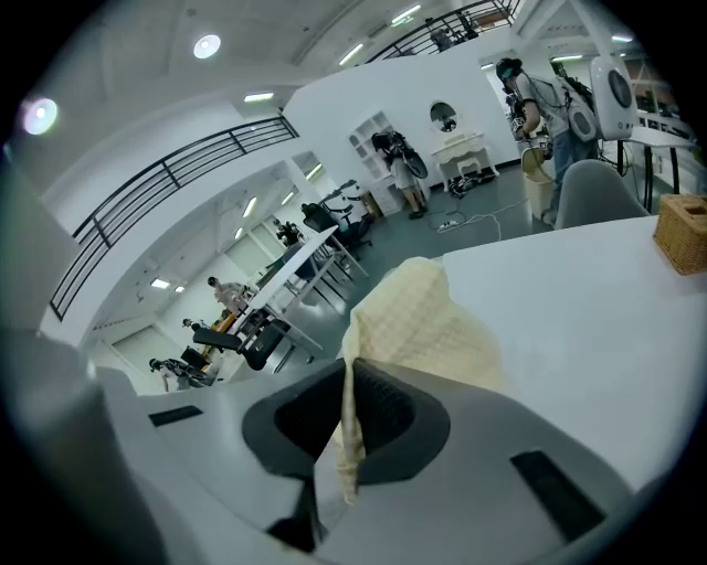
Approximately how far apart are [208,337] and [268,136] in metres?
4.451

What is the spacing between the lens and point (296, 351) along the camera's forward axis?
186.0cm

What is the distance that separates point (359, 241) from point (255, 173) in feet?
8.383

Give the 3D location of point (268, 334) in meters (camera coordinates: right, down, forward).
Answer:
(-0.815, 0.543, 1.468)

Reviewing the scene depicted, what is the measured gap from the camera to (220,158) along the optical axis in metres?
2.348

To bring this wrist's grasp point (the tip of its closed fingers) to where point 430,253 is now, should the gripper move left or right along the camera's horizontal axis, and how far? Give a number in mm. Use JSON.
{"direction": "right", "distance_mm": 857}

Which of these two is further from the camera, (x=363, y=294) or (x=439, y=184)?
(x=439, y=184)

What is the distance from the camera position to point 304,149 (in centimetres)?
350.7

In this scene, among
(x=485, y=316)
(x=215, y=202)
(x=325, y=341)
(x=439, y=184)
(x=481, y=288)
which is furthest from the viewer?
(x=439, y=184)

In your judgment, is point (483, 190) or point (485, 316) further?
point (483, 190)

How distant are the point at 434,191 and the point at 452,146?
3.284 feet

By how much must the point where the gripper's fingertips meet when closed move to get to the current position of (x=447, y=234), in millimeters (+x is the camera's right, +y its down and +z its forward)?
(1122, -577, 1677)

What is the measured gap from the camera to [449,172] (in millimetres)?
2508

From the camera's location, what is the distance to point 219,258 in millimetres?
4995

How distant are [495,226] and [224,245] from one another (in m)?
6.963

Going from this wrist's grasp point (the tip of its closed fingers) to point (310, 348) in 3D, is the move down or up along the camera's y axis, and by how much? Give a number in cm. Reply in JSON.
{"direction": "down", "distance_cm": 71.6}

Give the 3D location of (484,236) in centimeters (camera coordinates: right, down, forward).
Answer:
(131.4, -42.3, 139.8)

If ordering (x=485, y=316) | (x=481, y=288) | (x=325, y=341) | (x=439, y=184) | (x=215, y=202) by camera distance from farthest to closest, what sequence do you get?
(x=439, y=184) → (x=215, y=202) → (x=325, y=341) → (x=481, y=288) → (x=485, y=316)

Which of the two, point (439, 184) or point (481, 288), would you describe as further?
point (439, 184)

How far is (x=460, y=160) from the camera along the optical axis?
2273 millimetres

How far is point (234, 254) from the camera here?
518.4 cm

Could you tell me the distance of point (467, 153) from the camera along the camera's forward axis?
6.919 feet

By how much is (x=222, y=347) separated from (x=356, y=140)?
4.031 meters

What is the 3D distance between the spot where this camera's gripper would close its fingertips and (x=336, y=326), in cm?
174.6

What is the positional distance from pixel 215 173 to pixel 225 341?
300.1 centimetres

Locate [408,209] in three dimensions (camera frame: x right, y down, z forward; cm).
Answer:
(109.2, -139.3, 309.9)

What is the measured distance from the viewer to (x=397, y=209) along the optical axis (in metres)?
3.278
